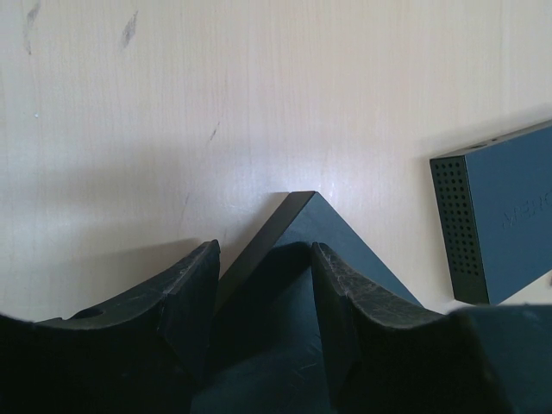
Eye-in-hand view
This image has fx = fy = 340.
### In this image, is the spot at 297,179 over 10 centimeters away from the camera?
yes

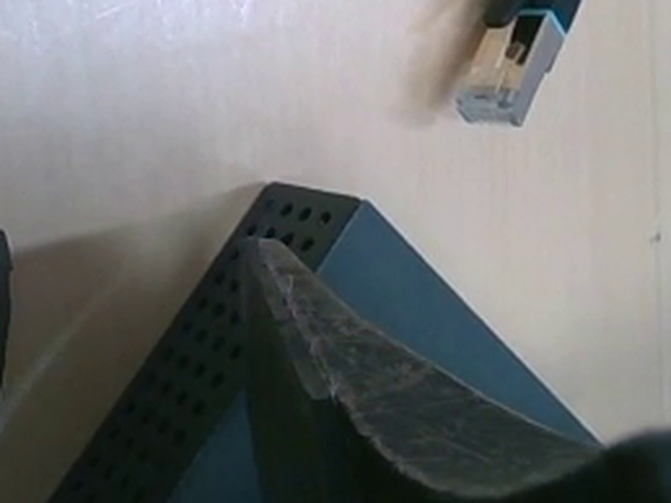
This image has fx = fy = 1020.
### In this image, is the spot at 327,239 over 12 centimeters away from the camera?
yes

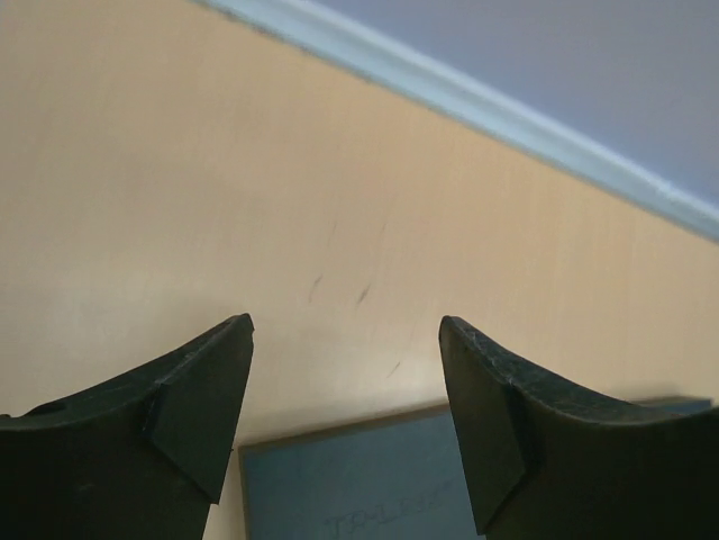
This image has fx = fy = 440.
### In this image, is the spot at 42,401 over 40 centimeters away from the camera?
no

